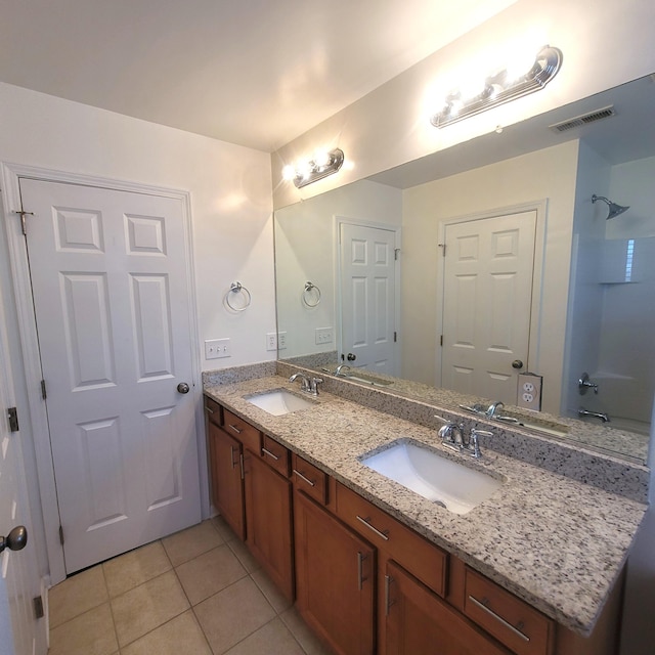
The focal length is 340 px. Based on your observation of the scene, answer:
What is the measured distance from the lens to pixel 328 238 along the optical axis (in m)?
2.13

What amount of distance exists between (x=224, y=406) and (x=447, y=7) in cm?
196

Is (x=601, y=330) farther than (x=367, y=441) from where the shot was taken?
No

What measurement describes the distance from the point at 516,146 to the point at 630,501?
120 cm

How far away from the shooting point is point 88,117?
5.54ft

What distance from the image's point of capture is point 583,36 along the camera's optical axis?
99cm

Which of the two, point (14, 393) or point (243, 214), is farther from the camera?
point (243, 214)

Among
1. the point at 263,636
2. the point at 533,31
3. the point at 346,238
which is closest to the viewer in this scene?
the point at 533,31

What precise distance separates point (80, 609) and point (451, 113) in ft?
8.90

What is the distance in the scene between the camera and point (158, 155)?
190 cm

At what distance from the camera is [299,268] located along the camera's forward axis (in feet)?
7.65

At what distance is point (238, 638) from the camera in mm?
1479

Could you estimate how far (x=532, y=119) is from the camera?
1.14m

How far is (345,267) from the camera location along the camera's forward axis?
81.0 inches

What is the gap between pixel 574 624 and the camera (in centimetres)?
63

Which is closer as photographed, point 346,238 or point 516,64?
point 516,64

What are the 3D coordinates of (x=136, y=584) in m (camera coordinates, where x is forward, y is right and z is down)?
(1.75, -0.98, 1.32)

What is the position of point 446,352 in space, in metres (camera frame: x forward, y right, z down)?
(1.58, 0.55, 0.12)

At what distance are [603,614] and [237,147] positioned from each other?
2617 millimetres

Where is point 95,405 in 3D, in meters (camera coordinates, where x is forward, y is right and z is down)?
(1.80, -1.22, 0.41)

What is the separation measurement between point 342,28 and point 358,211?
0.81m

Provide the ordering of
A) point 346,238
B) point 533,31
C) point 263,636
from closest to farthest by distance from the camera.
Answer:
point 533,31 → point 263,636 → point 346,238

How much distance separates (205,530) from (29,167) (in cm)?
217
